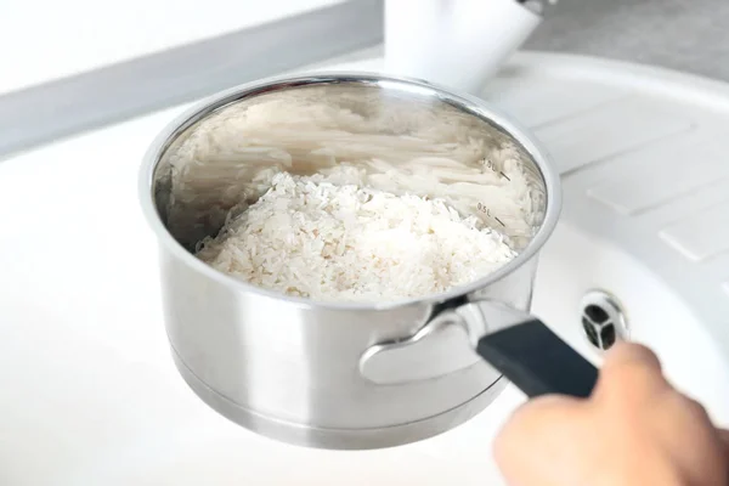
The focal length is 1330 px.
Prompt: Is it more than 1200 mm from the camera to the metal drain cover? Answer yes or no.
Response: No

Prompt: Is it more than 660 mm from the camera to the stainless steel saucepan? Answer yes or no.
Response: No

Prompt: Is it more than 1000 mm from the camera to the black pot handle at 537,360? Answer yes or no.
Response: No

